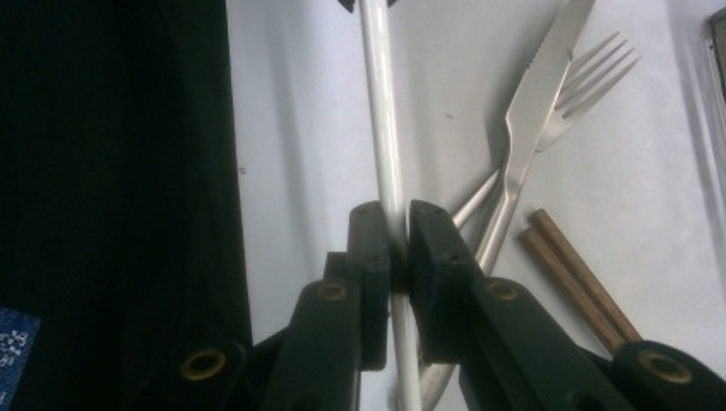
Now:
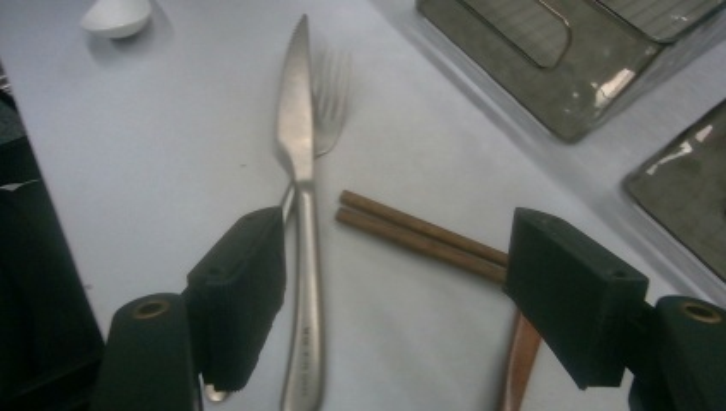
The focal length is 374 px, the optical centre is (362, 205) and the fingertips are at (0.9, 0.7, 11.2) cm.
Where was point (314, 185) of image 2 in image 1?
[520, 189]
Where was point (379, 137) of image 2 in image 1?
[595, 163]
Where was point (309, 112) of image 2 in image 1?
[551, 101]
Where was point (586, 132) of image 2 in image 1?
out of view
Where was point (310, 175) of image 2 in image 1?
[523, 177]
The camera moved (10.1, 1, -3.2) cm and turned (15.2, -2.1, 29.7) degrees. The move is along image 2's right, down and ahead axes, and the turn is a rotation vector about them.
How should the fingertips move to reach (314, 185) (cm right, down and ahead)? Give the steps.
Same point in image 1: (520, 189)
Lens distortion: small
With the camera's turn undone = (520, 189) rotated by (-15.2, 2.1, -29.7) degrees = (531, 204)
Parallax in x = 531 - 314 = 217 px
Pixels from centre = 531 - 362 = 169 px
Depth = (focal length · move right - pixels from centre · move ahead) / parallax = (374 · 10.1 - 169 · (-3.2)) / 217 = (3777.4 - (-540.8)) / 217 = 4318.2 / 217 = 19.9 cm
Right of the camera = (x - centre x) · depth / focal length = (314 - 362) · 19.9 / 374 = -2.6 cm
Down from the camera = (y - centre y) · depth / focal length = (185 - 205) · 19.9 / 374 = -1.1 cm
Offset = (right, down, depth) - fingertips = (-2.6, -1.1, 19.9) - (0.9, 0.7, 11.2) = (-3.5, -1.8, 8.7) cm
Between the fingers? no
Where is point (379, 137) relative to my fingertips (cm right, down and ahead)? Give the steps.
Same point in image 1: (595, 163)
Lens distortion: small
With the camera's turn undone = (595, 163) rotated by (-15.2, 2.1, -29.7) degrees = (579, 146)
Parallax in x = 579 - 379 = 200 px
Pixels from centre = 579 - 362 = 217 px
Depth = (focal length · move right - pixels from centre · move ahead) / parallax = (374 · 10.1 - 217 · (-3.2)) / 200 = (3777.4 - (-694.4)) / 200 = 4471.8 / 200 = 22.4 cm
Right of the camera = (x - centre x) · depth / focal length = (379 - 362) · 22.4 / 374 = 1.0 cm
Down from the camera = (y - centre y) · depth / focal length = (137 - 205) · 22.4 / 374 = -4.1 cm
Offset = (right, down, depth) - fingertips = (1.0, -4.1, 22.4) - (0.9, 0.7, 11.2) = (0.1, -4.8, 11.2) cm
Between the fingers? no
